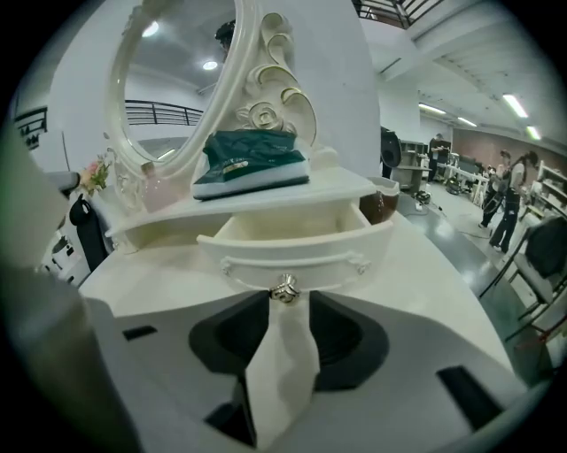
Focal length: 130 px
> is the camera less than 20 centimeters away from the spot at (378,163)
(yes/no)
No.
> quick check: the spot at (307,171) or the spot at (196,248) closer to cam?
spot at (307,171)
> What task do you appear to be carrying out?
Opening or closing a drawer
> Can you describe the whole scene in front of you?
A white vanity table with an ornate mirror stands in front of the gripper, with its drawer pulled open and a green and white soft pack resting on top. Behind it is a large indoor workspace with ceiling lights, chairs, equipment and a few people.
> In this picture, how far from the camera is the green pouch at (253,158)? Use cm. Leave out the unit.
14.2
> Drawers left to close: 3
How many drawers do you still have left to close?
3 drawers
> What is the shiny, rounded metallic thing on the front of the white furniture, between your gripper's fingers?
A drawer knob
